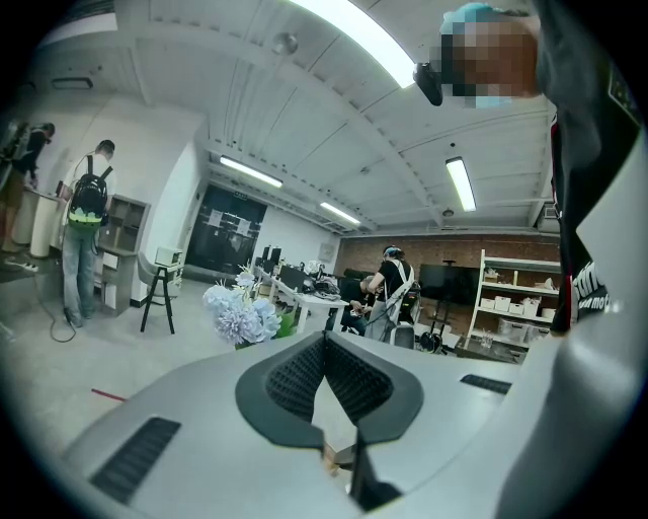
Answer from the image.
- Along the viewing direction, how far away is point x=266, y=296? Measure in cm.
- 369 centimeters.
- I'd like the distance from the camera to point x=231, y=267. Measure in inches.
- It's roughly 181 inches from the lens.
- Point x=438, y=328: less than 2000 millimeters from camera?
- Nope
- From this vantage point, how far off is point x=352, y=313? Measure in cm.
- About 204 centimeters.
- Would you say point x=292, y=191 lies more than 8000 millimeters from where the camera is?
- Nope
